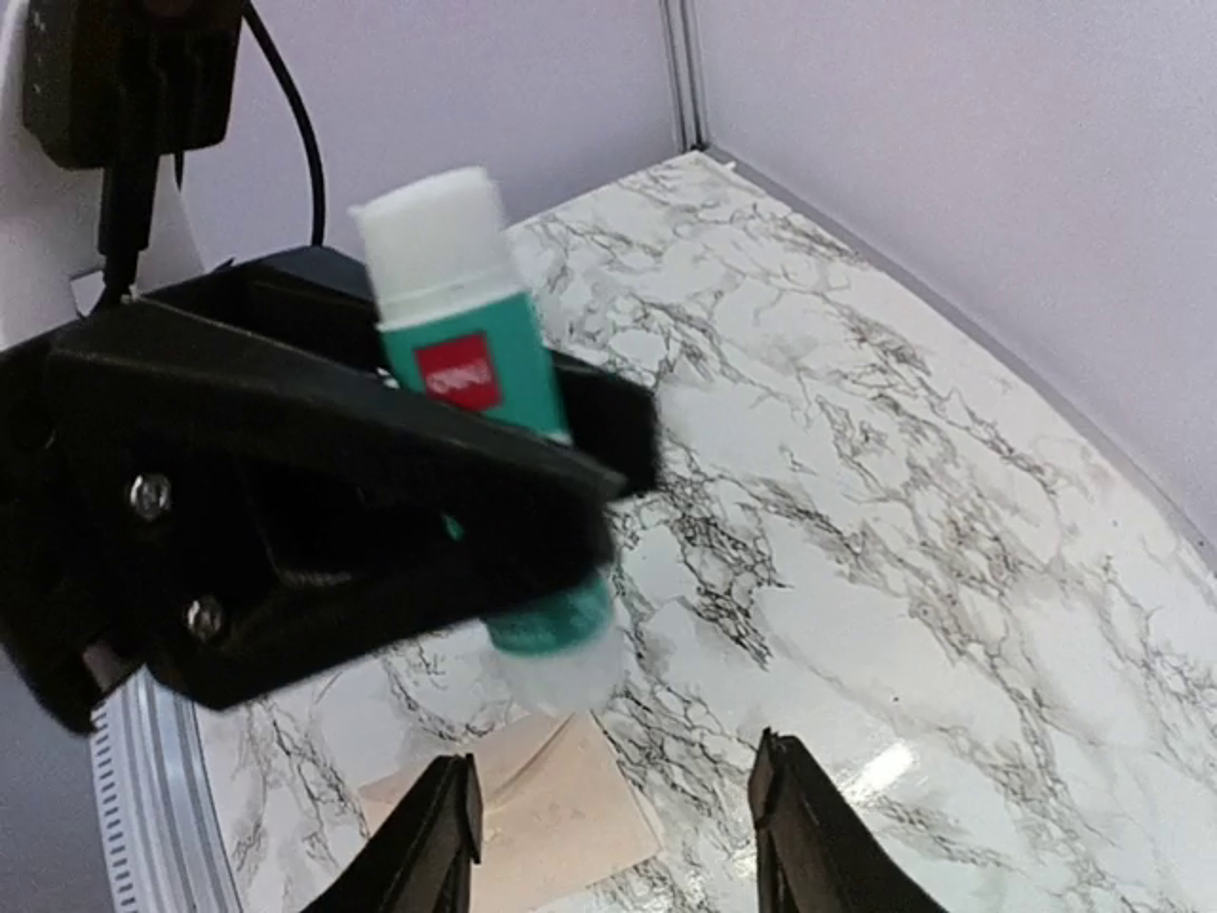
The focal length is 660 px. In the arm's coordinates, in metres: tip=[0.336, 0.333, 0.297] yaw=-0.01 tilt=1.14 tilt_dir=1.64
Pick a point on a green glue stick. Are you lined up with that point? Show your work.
Green glue stick: pixel (459, 318)
Where the gripper would land if lowered vertically: (685, 863)
Offset right in the picture ≈ -0.004 m
Offset up in the picture ≈ 0.039 m
Picture right, in the arm's axes = (cos(yaw), sin(yaw)) = (cos(-0.01), sin(-0.01)) = (1.000, -0.010)
Picture up, in the arm's axes = (-sin(yaw), cos(yaw)) = (0.010, 1.000)
Move = offset right × picture right + offset up × picture up = -0.004 × (1.000, -0.010) + 0.039 × (0.010, 1.000) = (-0.004, 0.039) m
Target = tip + move = (0.336, 0.333) + (-0.004, 0.039) = (0.332, 0.372) m
Length of the move = √((-0.004)² + 0.039²) = 0.039 m
Lined up (within 0.02 m)? 0.039 ≥ 0.02, so no
